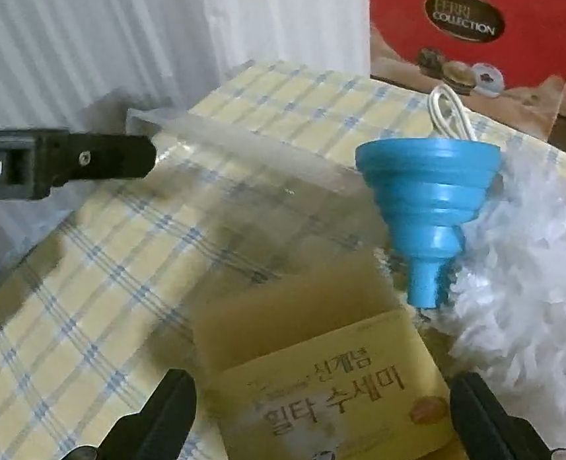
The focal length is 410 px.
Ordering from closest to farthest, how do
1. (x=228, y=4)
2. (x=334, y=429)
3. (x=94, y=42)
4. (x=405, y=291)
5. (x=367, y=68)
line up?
(x=334, y=429) → (x=405, y=291) → (x=228, y=4) → (x=94, y=42) → (x=367, y=68)

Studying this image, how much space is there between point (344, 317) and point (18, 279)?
0.26m

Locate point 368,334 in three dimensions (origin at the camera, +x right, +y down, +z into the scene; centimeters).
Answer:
(2.7, 3.4, 12.6)

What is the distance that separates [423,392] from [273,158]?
204mm

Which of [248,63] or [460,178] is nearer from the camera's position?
[460,178]

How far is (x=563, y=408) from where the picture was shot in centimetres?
9.7

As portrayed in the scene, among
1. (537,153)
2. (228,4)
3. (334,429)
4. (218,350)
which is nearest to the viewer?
(334,429)

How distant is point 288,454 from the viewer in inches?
4.18

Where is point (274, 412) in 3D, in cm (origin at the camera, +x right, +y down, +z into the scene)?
(-0.3, 5.5, 11.4)

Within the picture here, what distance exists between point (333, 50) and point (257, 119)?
0.23 metres

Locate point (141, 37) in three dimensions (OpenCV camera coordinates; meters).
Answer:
(-0.154, -0.207, 0.383)

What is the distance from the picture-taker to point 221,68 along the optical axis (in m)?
0.40

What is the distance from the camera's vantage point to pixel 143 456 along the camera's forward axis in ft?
0.24

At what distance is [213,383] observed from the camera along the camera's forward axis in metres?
0.12

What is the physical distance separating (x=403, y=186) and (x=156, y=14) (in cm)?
34.2

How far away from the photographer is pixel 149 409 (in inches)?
3.52

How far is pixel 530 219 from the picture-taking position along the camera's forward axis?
0.13 meters

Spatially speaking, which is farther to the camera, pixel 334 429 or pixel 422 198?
pixel 422 198

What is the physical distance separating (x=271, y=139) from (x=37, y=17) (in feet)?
0.95

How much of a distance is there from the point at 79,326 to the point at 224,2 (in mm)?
300

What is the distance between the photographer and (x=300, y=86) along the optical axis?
1.114 feet

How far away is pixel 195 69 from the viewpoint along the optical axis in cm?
43.0

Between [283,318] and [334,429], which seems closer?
[334,429]
